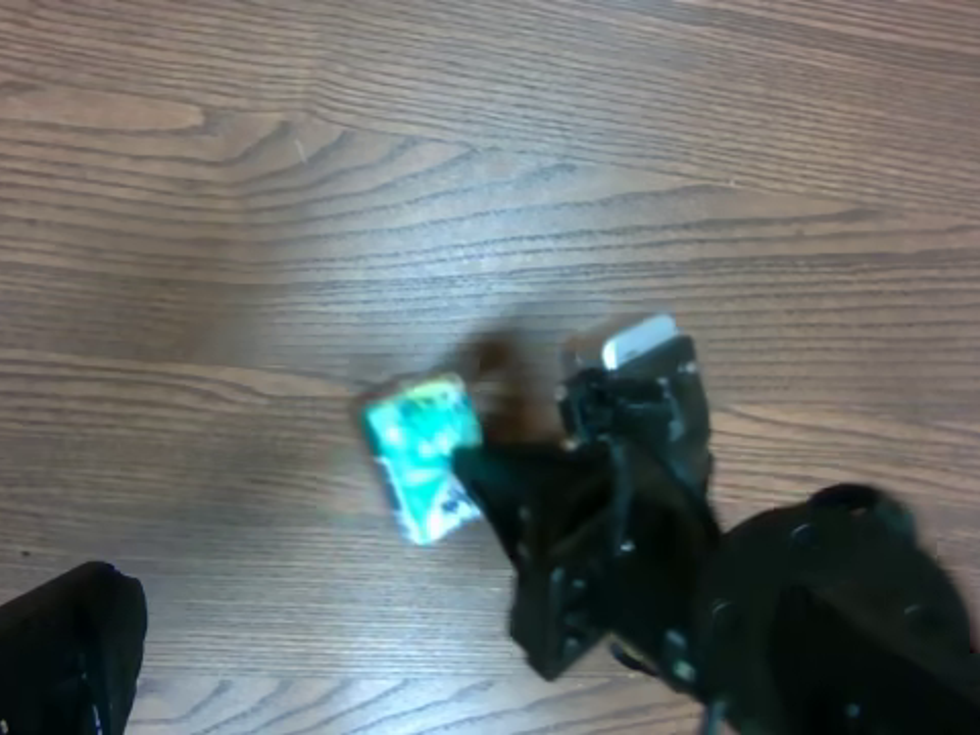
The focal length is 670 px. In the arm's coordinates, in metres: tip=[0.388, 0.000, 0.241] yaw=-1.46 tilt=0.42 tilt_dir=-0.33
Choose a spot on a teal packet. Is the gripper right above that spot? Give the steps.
Teal packet: pixel (417, 419)
Spot straight below the gripper: (357, 400)
Error right in the image ≈ 0.027 m
Error up in the image ≈ -0.005 m
Image right, in the arm's axes = (cos(yaw), sin(yaw)) = (cos(-1.46), sin(-1.46)) = (0.111, -0.994)
Image up, in the arm's axes = (-sin(yaw), cos(yaw)) = (0.994, 0.111)
Move = error right · image right + error up · image up = 0.027 · (0.111, -0.994) + (-0.005) · (0.994, 0.111) = (-0.002, -0.027) m
New position = tip + move = (0.388, 0.000) + (-0.002, -0.027) = (0.386, -0.027) m
Distance to move = √((-0.002)² + (-0.027)²) = 0.027 m
Lined up (within 0.02 m)? 0.027 ≥ 0.02, so no
